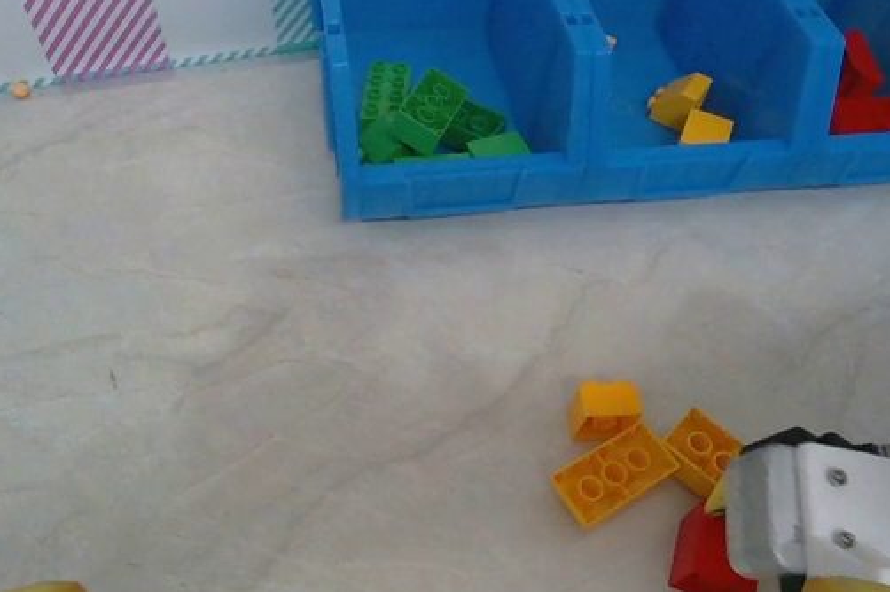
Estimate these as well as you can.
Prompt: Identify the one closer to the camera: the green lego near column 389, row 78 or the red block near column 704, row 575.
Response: The red block

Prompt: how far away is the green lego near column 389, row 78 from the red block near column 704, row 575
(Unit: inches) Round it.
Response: 15 in

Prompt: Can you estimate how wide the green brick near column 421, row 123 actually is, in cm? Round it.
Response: 3 cm

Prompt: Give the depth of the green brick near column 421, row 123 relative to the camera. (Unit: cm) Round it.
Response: 45 cm

